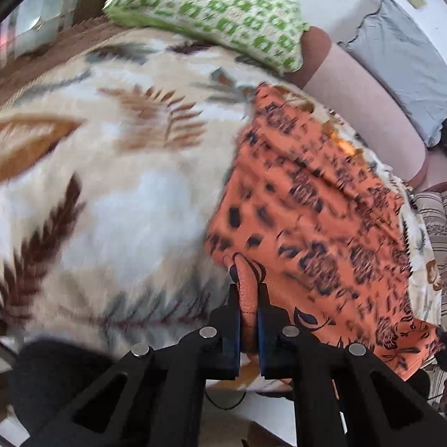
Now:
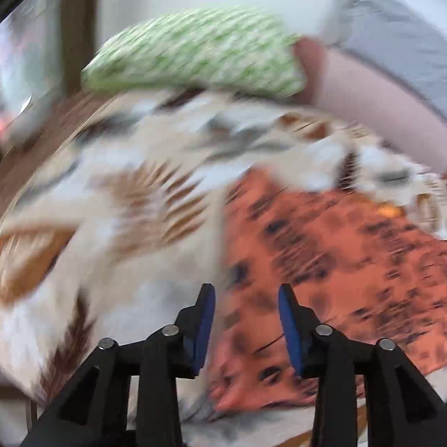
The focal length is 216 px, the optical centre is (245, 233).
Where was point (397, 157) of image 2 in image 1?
[368, 152]
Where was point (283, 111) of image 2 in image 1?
[278, 83]
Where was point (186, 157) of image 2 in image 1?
[192, 91]
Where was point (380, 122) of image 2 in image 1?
[361, 119]
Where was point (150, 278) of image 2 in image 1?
[151, 171]
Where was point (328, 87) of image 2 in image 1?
[324, 75]
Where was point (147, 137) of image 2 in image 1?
[159, 67]
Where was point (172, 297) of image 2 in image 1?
[169, 190]
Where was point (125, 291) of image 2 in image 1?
[123, 179]
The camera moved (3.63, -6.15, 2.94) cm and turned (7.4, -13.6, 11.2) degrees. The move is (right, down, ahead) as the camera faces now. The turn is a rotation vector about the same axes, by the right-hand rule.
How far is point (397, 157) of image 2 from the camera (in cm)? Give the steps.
Same point in image 1: (368, 152)
Lens distortion: too large to triangulate
Depth by eye ~ 51.1 cm
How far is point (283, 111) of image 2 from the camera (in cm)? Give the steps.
Same point in image 1: (278, 83)
Lens distortion: too large to triangulate
Depth by eye ~ 45.3 cm
